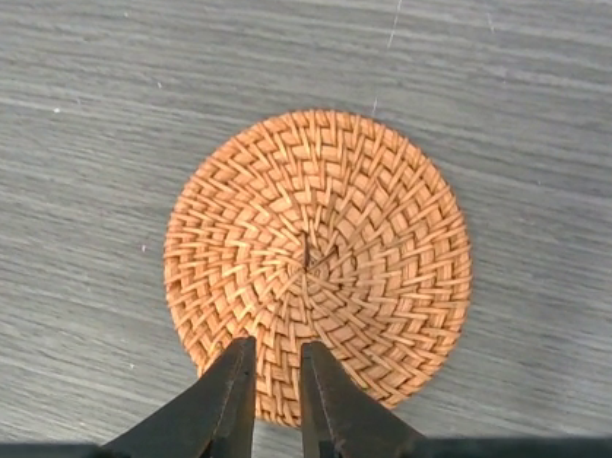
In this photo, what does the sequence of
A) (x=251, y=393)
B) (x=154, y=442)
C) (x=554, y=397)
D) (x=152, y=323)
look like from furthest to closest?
(x=152, y=323) > (x=554, y=397) > (x=251, y=393) > (x=154, y=442)

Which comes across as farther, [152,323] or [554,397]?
[152,323]

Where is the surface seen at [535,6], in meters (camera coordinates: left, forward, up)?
(-0.070, 0.183, 0.067)

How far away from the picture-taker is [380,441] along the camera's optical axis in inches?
3.07

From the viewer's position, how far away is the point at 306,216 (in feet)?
0.586

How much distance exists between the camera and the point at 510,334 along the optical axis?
0.172 m

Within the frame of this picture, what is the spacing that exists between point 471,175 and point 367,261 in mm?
42

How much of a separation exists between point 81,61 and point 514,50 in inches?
5.71

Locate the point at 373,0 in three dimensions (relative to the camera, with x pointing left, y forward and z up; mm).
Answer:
(-21, 191, 73)

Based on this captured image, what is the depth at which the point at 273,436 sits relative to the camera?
0.179 meters

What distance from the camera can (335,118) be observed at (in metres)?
0.183

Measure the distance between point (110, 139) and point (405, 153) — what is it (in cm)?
10.1

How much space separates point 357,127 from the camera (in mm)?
182

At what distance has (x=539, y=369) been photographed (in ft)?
0.556

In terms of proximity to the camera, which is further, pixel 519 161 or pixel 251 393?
pixel 519 161

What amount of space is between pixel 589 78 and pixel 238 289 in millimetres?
123

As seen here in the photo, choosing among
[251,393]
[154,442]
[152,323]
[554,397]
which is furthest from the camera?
[152,323]

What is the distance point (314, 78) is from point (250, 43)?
2.5 centimetres

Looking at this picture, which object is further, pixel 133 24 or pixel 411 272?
pixel 133 24

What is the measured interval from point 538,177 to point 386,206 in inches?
1.83

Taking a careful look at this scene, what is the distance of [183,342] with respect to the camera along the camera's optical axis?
0.182 m

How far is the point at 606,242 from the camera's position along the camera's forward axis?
17.1 cm

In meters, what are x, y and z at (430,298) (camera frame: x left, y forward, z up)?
(-0.037, 0.172, -0.021)
